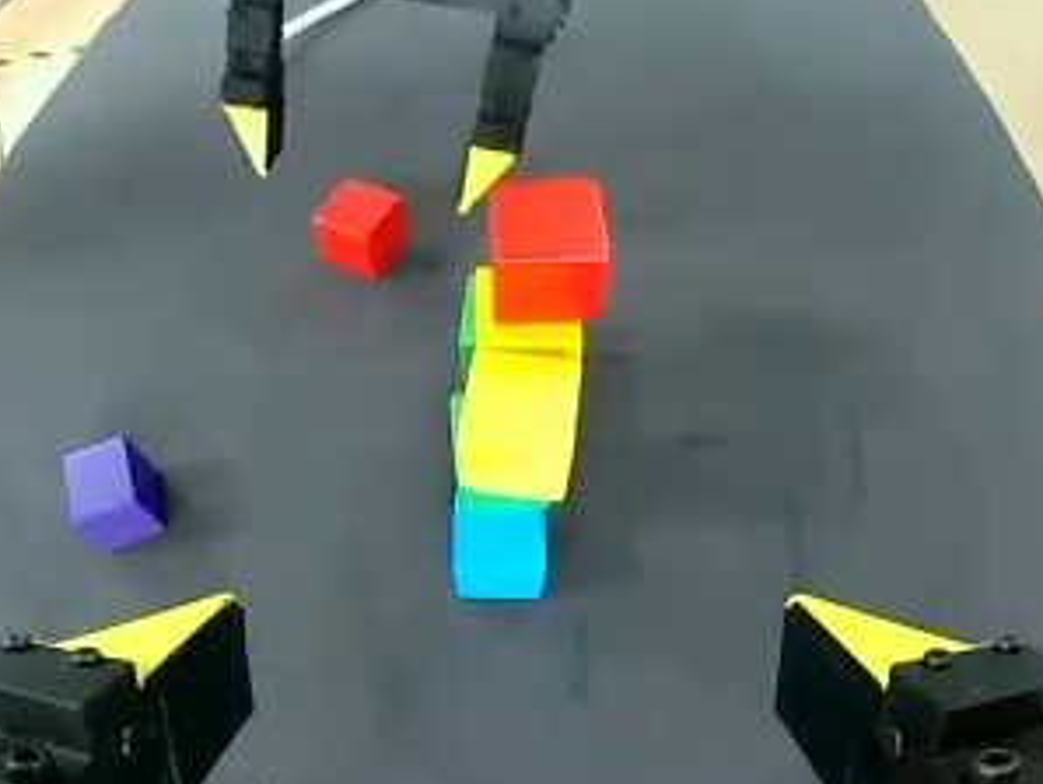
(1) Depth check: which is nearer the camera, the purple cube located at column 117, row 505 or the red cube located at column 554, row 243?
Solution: red cube
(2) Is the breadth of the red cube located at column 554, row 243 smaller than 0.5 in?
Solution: No.
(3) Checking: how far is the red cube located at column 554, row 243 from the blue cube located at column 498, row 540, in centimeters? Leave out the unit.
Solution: 10.1
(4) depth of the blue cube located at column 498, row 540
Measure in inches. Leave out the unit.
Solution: 9.2
